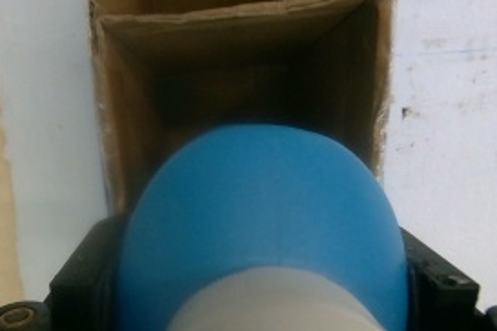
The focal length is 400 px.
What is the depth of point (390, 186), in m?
0.302
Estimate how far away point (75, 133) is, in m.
0.310
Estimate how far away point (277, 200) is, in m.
0.074
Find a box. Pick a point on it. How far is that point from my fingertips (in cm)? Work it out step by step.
Where the fingertips would meet: pixel (236, 241), depth ~ 11.4 cm
Box: pixel (277, 73), depth ~ 28.8 cm
Forward = object depth - fingertip depth = 28.8 - 11.4 = 17.4 cm
Right of the fingertips ~ 4.5 cm
Down from the fingertips ~ -11.1 cm
Total distance = sqrt(forward**2 + right**2 + down**2) = sqrt(17.4**2 + 4.5**2 + (-11.1)**2) = 21.1 cm
